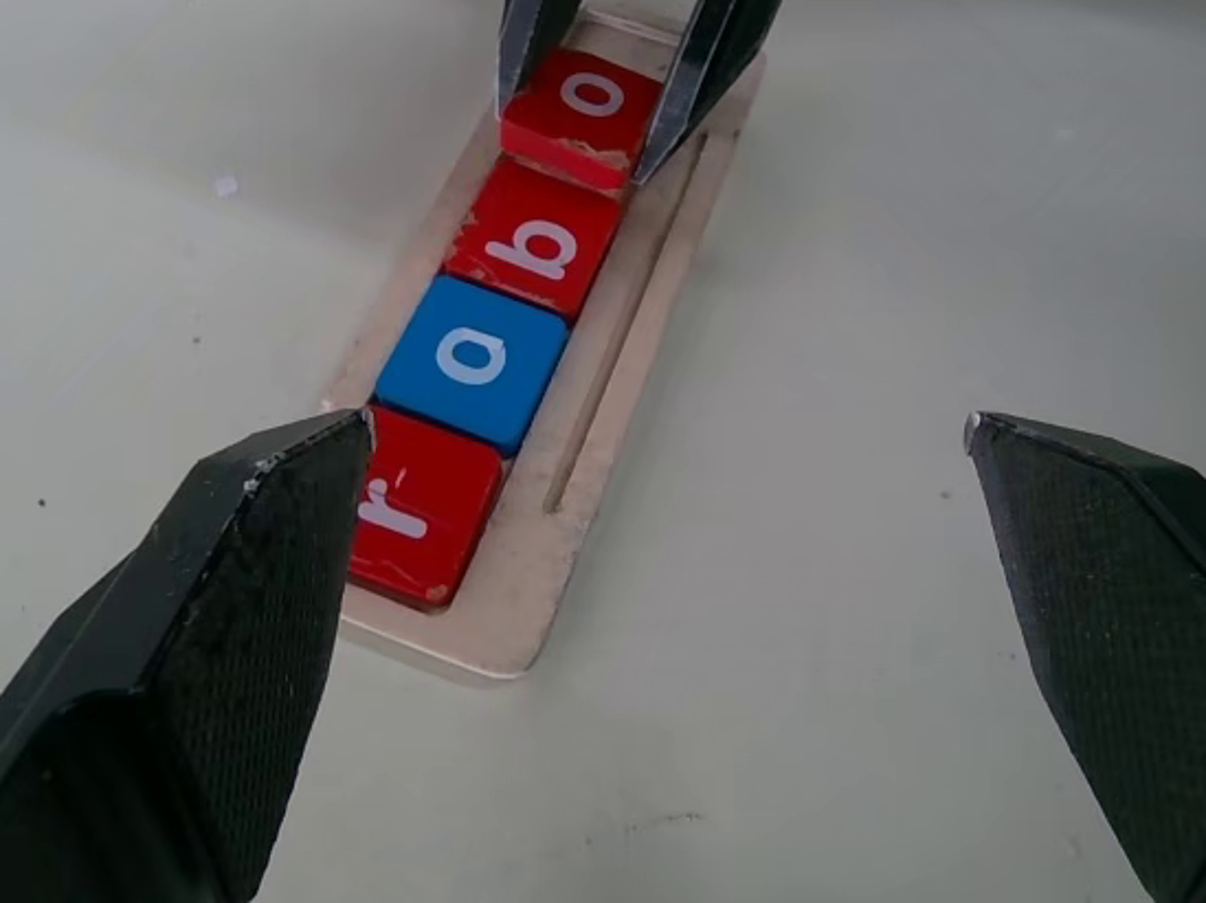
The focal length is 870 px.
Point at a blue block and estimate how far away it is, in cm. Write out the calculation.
Position in the image: (473, 359)
Edge pixels: (405, 332), (543, 390)
Size in pixels = √((543 − 405)² + (390 − 332)²) = 150 px
Real size ≈ 3.1 cm
Distance from the camera = focal length × real size ÷ size in pixels = 870 × 3.1 ÷ 150 = 18.0 cm
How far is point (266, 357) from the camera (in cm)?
19.0
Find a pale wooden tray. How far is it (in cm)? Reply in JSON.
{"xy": [493, 629], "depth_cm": 16.1}
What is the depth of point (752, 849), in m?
0.149
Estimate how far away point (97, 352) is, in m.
0.188
